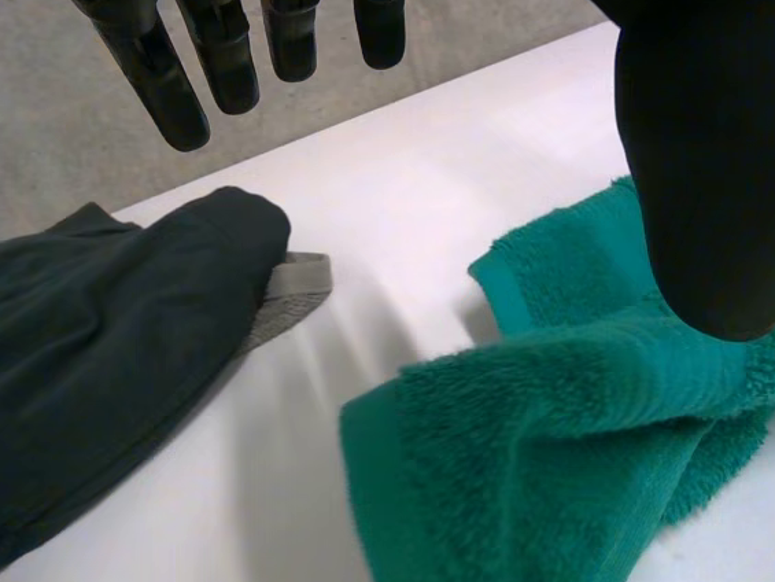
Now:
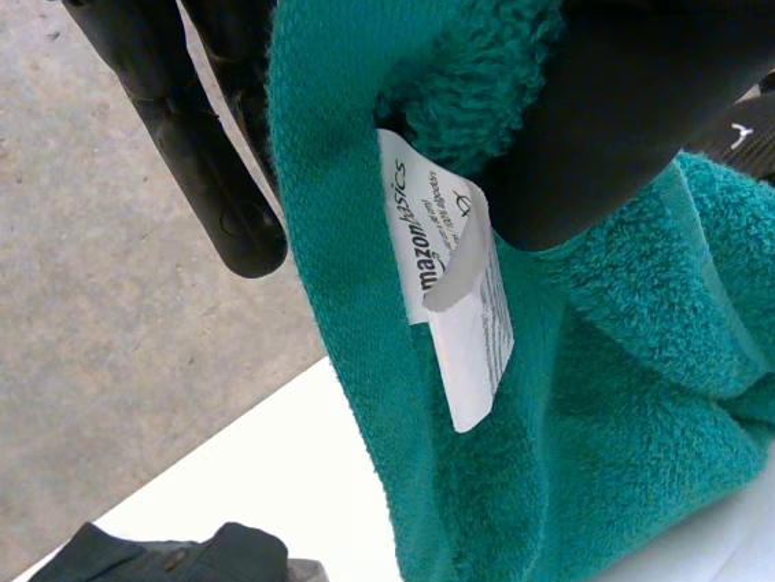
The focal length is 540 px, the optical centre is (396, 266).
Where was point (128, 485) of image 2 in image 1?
[143, 189]
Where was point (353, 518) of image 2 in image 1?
[376, 234]
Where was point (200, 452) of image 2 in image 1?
[223, 173]
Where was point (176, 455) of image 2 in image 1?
[197, 171]
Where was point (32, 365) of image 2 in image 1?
[47, 16]
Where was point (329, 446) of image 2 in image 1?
[365, 177]
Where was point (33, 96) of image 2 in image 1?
out of view
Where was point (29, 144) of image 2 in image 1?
out of view
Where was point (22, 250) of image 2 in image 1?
out of view
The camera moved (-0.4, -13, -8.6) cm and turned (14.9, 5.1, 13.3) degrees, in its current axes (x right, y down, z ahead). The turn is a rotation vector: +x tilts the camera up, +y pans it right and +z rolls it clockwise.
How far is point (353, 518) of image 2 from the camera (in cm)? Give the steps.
In image 1: (376, 234)
Lens distortion: small
Without the rotation = (376, 234) rotated by (-14.9, -5.1, -13.3) degrees = (336, 386)
Parallax in y = 386 − 518 = -132 px
Pixels from centre = 386 − 266 = 120 px
Depth = (focal length × move down − pixels from centre × move ahead) ÷ parallax = (540 × (-13) − 120 × (-8.6)) ÷ (-132) = (-7020 − (-1032)) ÷ (-132) = -5988 ÷ (-132) = 45.4 cm
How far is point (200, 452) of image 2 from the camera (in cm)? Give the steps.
In image 1: (223, 173)
Lens distortion: small
Without the rotation = (223, 173) rotated by (-14.9, -5.1, -13.3) degrees = (168, 362)
Parallax in y = 362 − 452 = -90 px
Pixels from centre = 362 − 266 = 96 px
Depth = (focal length × move down − pixels from centre × move ahead) ÷ parallax = (540 × (-13) − 96 × (-8.6)) ÷ (-90) = (-7020 − (-825.6)) ÷ (-90) = -6194.4 ÷ (-90) = 68.8 cm
